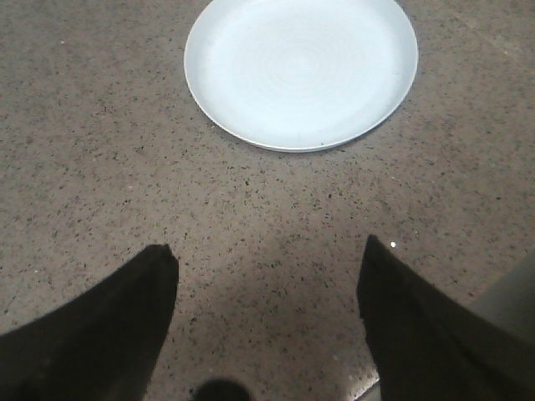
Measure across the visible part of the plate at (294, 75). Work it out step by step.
Physical span ≈ 17.7 cm
Opposite edges: (185, 76), (415, 76)
Apparent span = 415 − 185 = 230 px
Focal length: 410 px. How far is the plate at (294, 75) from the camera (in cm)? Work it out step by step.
Distance from the camera = focal length × physical span / apparent span = 410 × 17.7 / 230 = 31.6 cm
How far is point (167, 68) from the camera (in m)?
0.356
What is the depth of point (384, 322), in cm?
9.8
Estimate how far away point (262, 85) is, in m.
0.336
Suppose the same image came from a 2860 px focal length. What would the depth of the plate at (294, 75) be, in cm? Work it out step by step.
Distance from the camera = focal length × physical span / apparent span = 2860 × 17.7 / 230 = 220.1 cm
